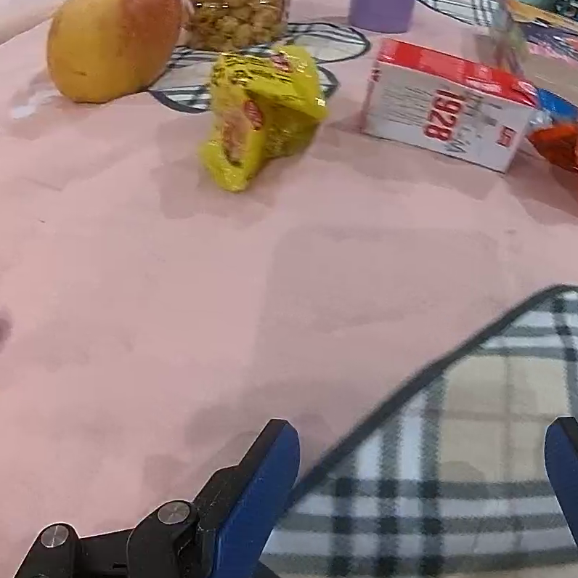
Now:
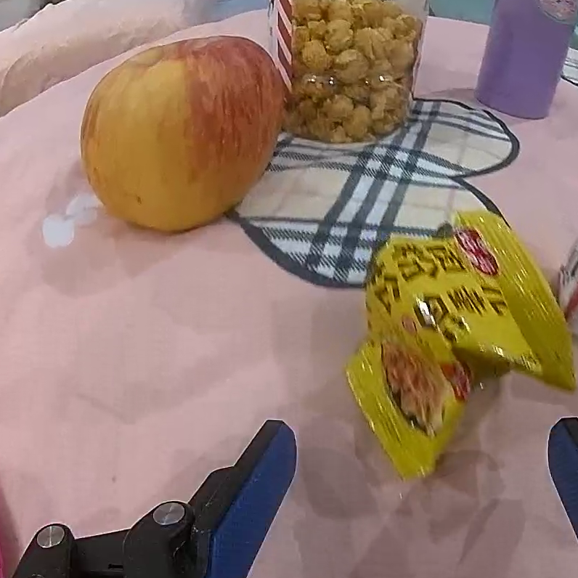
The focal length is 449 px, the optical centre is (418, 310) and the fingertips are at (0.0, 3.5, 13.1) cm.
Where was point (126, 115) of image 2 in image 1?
[78, 16]
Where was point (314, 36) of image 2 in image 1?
out of view
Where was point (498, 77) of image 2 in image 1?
[363, 4]
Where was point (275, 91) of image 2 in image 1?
[178, 7]
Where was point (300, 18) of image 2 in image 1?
out of view
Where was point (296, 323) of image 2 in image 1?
[173, 130]
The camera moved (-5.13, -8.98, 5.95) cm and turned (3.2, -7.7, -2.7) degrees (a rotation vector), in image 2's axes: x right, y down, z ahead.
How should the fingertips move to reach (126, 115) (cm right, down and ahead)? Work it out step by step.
Same point in image 1: (78, 16)
Lens distortion: too large to triangulate
Depth by eye ≈ 12.5 cm
Right of the camera ≈ -10.5 cm
Down from the camera ≈ -7.0 cm
From the fingertips = (right, down, depth) - fingertips = (-10.5, -7.0, 12.5) - (0.0, 3.5, 13.1) = (-10.5, -10.5, -0.6) cm
Would closing now pinch that exact spot? no
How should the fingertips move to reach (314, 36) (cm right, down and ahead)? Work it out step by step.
Same point in image 1: out of view, so can't triangulate
Depth by eye ≈ 20.4 cm
Right of the camera ≈ -5.5 cm
Down from the camera ≈ -14.7 cm
From the fingertips = (right, down, depth) - fingertips = (-5.5, -14.7, 20.4) - (0.0, 3.5, 13.1) = (-5.5, -18.2, 7.3) cm
Would closing now pinch that exact spot? no
